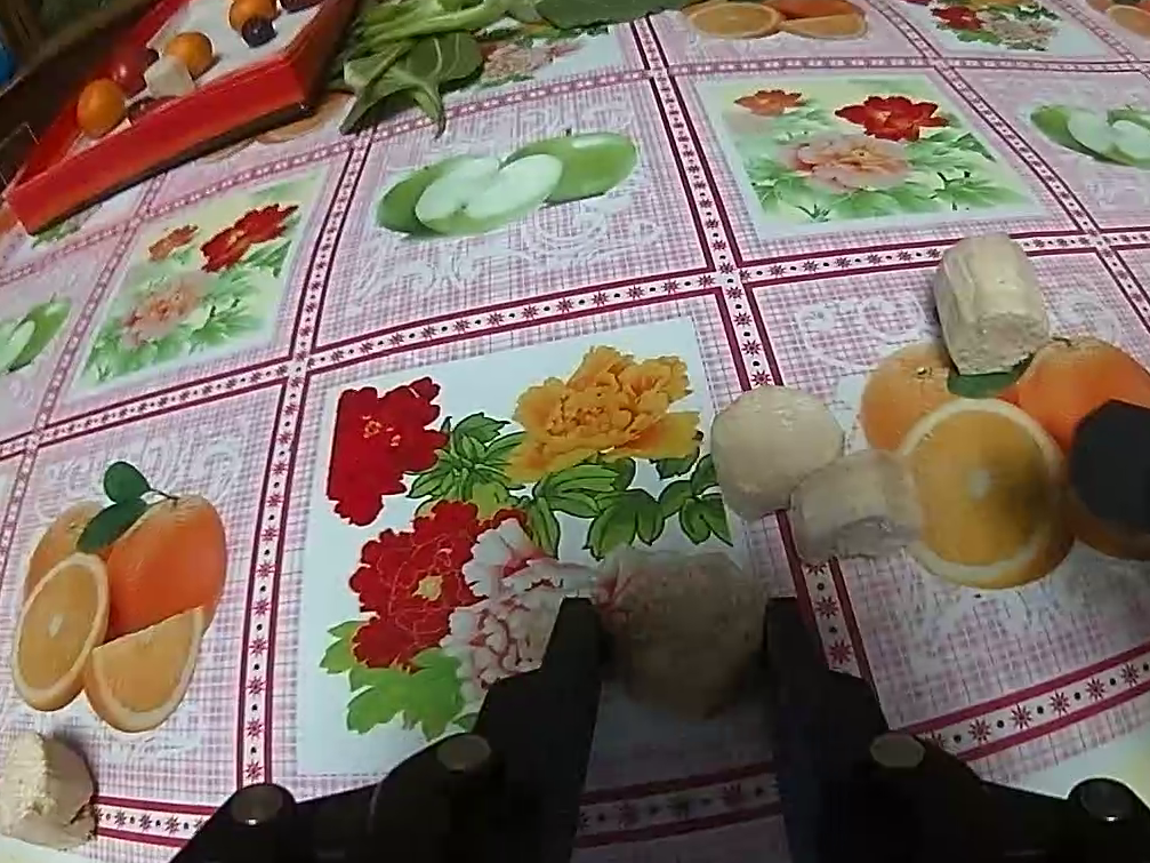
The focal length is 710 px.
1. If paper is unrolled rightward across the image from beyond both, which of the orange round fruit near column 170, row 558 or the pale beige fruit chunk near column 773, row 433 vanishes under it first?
the orange round fruit
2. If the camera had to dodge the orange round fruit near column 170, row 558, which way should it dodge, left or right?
right
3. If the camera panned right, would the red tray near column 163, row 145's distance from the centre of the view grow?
yes
